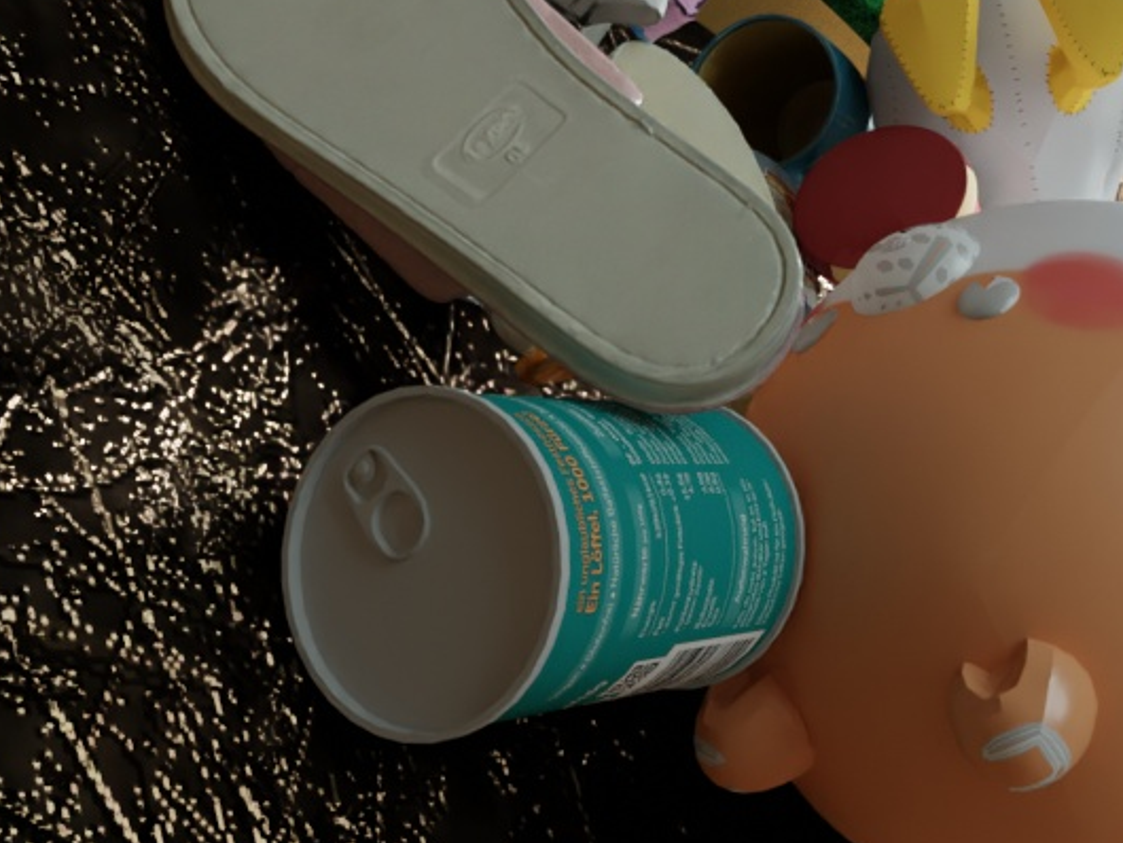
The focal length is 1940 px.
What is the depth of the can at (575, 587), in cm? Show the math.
Endpoints: (282, 564), (802, 564)
Actual size ≈ 16.4 cm
Size in pixels = 802 - 282 = 520 px
Distance from the camera = focal length * actual size / size in pixels = 1940 * 16.4 / 520 = 61.2 cm
